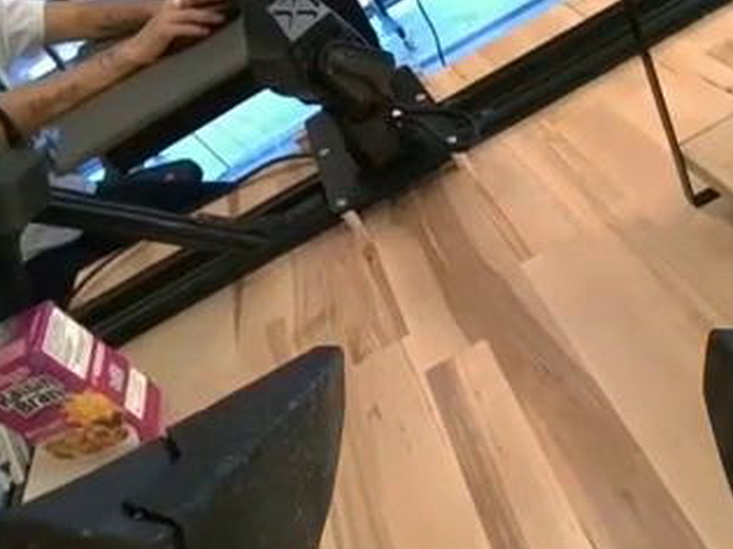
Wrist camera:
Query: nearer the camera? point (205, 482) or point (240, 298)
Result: point (205, 482)
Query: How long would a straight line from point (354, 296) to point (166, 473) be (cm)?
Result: 51.2 cm
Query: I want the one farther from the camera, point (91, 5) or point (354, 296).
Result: point (91, 5)
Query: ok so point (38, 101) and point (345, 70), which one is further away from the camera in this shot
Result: point (38, 101)
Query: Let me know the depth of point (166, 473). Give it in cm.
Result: 6.9 cm
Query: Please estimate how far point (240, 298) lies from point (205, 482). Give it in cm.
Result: 59.8 cm
